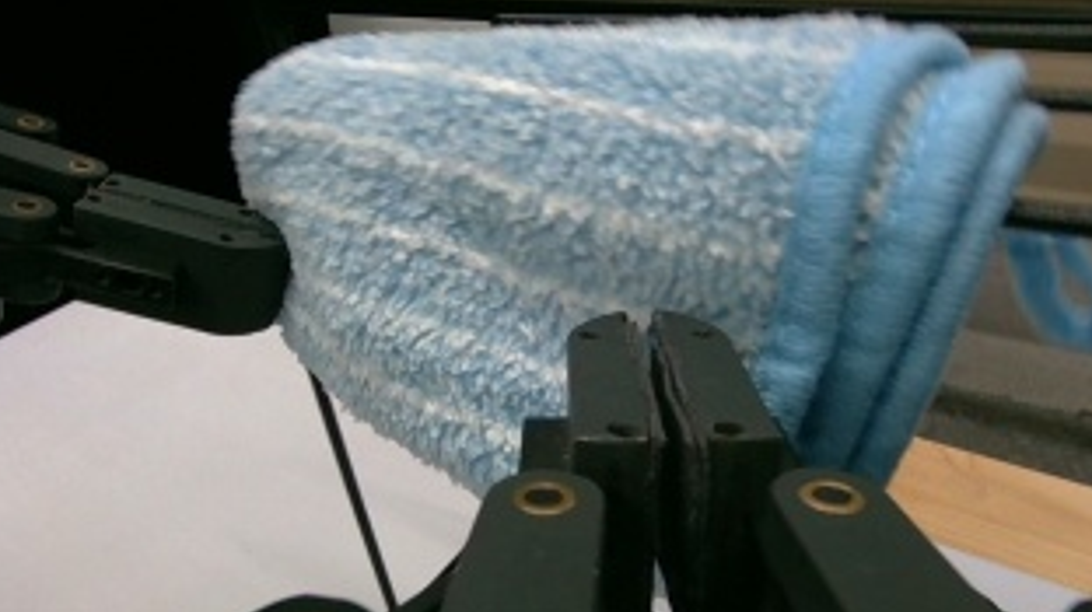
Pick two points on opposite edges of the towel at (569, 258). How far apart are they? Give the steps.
Actual size ≈ 13.3 cm
Opposite edges: (293, 270), (993, 240)
Size in the image = √((993 − 293)² + (270 − 240)²) = 701 px
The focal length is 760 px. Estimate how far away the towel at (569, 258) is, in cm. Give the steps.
Distance = focal length × actual size ÷ size in the image = 760 × 13.3 ÷ 701 = 14.4 cm
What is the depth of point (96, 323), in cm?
63.6
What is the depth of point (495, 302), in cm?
14.6
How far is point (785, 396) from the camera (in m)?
0.124
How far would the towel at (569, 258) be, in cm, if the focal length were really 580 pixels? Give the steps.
Distance = focal length × actual size ÷ size in the image = 580 × 13.3 ÷ 701 = 11.0 cm
